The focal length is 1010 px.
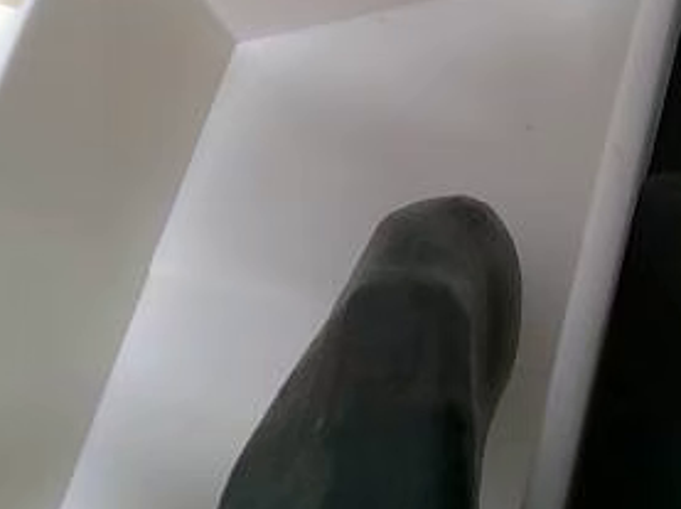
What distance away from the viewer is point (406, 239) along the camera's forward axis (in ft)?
0.27

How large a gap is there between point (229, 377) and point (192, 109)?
0.126ft

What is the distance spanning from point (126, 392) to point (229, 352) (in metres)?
0.01

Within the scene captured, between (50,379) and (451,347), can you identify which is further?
(50,379)

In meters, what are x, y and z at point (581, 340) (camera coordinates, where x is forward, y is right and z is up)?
(0.072, 0.018, -0.006)

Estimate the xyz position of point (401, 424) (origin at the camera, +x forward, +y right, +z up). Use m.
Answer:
(0.064, 0.004, -0.011)

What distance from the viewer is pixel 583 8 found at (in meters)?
0.12

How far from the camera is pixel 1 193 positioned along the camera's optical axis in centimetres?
11.1

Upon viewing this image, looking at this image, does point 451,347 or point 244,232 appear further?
point 244,232

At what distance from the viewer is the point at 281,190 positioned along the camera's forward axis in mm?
133

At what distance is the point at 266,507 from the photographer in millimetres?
64

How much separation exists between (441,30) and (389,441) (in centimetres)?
8.0

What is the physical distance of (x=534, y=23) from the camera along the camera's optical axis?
126 mm

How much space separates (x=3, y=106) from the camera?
0.358 ft

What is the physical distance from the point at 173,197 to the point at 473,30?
46 millimetres

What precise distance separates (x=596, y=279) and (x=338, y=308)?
2.0 cm

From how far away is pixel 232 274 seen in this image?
0.13m

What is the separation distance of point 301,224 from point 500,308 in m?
0.05

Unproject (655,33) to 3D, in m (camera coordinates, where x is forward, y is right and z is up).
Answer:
(0.080, 0.027, 0.019)

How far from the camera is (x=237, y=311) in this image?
12.9cm
